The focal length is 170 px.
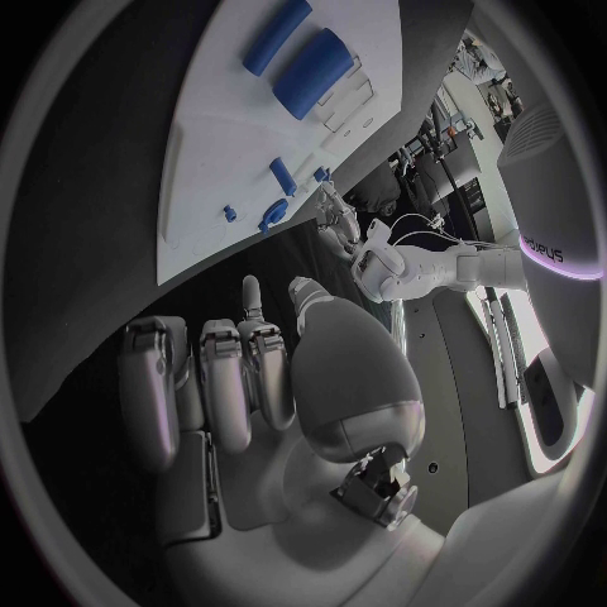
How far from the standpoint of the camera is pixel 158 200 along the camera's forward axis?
0.368 ft

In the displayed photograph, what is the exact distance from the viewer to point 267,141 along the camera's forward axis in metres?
0.135

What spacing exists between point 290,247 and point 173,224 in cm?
85.2

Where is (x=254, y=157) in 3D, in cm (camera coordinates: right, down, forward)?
(-4.5, -11.7, 14.3)

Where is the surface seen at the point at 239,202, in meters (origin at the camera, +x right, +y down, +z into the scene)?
(-0.077, -0.103, 0.197)

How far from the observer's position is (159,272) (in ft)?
0.619

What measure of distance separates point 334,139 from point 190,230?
0.235 m

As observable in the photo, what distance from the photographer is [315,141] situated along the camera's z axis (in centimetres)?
20.3

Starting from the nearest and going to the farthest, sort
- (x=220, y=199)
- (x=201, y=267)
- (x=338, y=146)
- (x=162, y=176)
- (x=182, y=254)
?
(x=162, y=176) < (x=220, y=199) < (x=182, y=254) < (x=338, y=146) < (x=201, y=267)

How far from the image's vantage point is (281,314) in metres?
0.751

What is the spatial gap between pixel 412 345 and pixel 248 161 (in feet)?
10.271

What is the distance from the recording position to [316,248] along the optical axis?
4.213 ft

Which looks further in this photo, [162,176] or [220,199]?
[220,199]

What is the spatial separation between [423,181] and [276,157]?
1837 mm

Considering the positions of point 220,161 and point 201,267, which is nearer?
point 220,161

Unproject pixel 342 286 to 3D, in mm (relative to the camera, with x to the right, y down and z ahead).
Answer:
(400, -125, 1561)

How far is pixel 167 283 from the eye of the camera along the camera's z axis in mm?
241

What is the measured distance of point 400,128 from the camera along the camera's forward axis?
35.0 centimetres

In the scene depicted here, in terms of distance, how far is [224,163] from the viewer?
120 mm

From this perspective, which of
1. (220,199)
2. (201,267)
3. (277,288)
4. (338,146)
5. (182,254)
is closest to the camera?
(220,199)

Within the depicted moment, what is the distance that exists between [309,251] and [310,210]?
1.888ft

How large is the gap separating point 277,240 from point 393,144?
0.647 m

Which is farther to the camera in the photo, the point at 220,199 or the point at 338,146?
the point at 338,146
